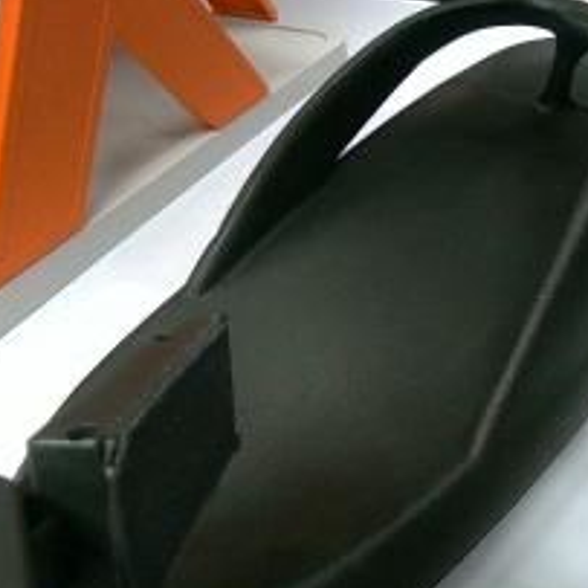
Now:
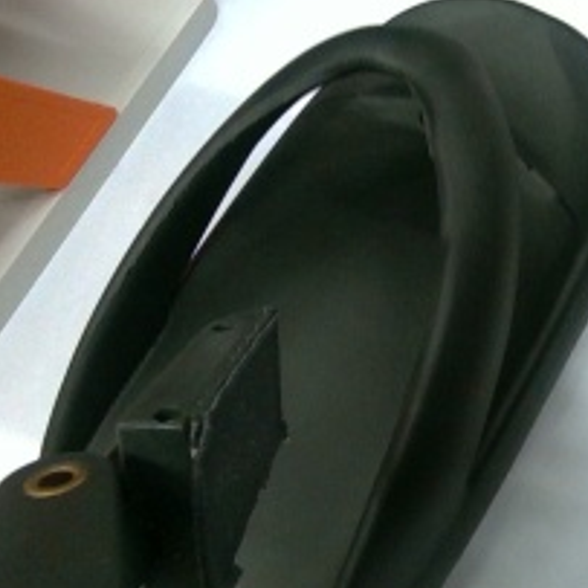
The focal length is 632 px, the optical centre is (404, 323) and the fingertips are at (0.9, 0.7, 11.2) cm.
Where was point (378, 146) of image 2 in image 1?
[506, 111]
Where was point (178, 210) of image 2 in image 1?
[340, 90]
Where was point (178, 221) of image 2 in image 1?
[338, 101]
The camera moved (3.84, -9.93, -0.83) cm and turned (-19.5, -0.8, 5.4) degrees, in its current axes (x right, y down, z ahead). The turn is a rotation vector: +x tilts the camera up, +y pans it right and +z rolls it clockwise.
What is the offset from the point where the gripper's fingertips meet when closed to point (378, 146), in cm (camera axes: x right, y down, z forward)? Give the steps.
Match in image 1: (506, 111)
Lens distortion: small
Corrected for the turn = (506, 111) rotated by (19.5, 0.8, -5.4) degrees = (501, -184)
Parallax in y = -184 - 146 = -330 px
Pixels from centre = -184 - 323 = -507 px
Depth = (focal length * move down - pixels from centre * move ahead) / parallax = (632 * (-9.93) - (-507) * (-0.83)) / (-330) = (-6275.76 - 420.81) / (-330) = -6696.57 / (-330) = 20.3 cm
Right of the camera = (x - centre x) * depth / focal length = (378 - 404) * 20.3 / 632 = -0.8 cm
Down from the camera = (y - centre y) * depth / focal length = (146 - 323) * 20.3 / 632 = -5.7 cm
From the fingertips = (right, down, depth) - fingertips = (-0.8, -5.7, 20.3) - (0.9, 0.7, 11.2) = (-1.7, -6.4, 9.1) cm
Is that point where the fingertips would close? no
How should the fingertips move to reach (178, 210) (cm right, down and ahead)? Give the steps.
Match in image 1: (340, 90)
Lens distortion: small
Corrected for the turn = (340, 90) rotated by (19.5, 0.8, -5.4) degrees = (298, -192)
Parallax in y = -192 - 210 = -402 px
Pixels from centre = -192 - 323 = -515 px
Depth = (focal length * move down - pixels from centre * move ahead) / parallax = (632 * (-9.93) - (-515) * (-0.83)) / (-402) = (-6275.76 - 427.45) / (-402) = -6703.21 / (-402) = 16.7 cm
Right of the camera = (x - centre x) * depth / focal length = (178 - 404) * 16.7 / 632 = -6.0 cm
Down from the camera = (y - centre y) * depth / focal length = (210 - 323) * 16.7 / 632 = -3.0 cm
From the fingertips = (right, down, depth) - fingertips = (-6.0, -3.0, 16.7) - (0.9, 0.7, 11.2) = (-6.9, -3.7, 5.5) cm
Is that point where the fingertips would close? no
